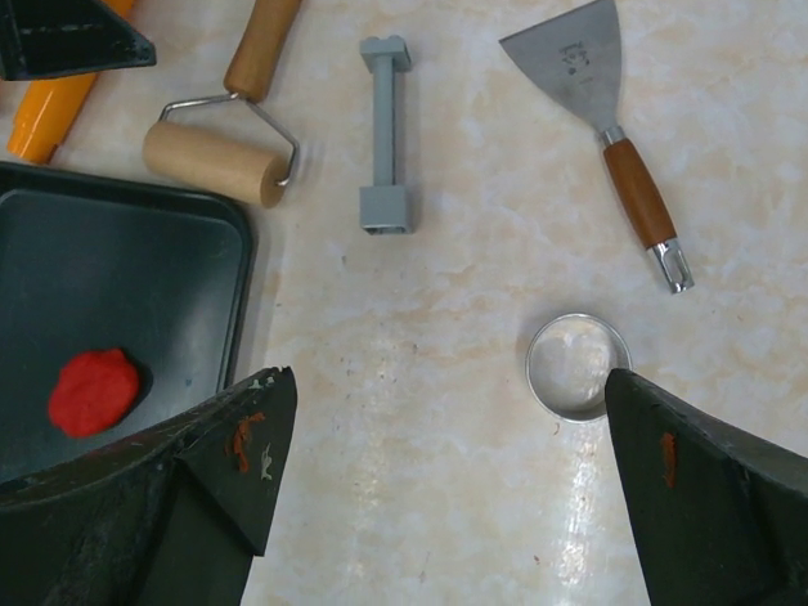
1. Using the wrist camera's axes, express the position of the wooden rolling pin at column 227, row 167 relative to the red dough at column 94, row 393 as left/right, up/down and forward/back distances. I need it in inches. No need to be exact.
Right: 4 inches, then up: 6 inches, then back: 1 inch.
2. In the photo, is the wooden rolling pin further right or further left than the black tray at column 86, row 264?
Right.
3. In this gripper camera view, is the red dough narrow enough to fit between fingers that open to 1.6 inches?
No.
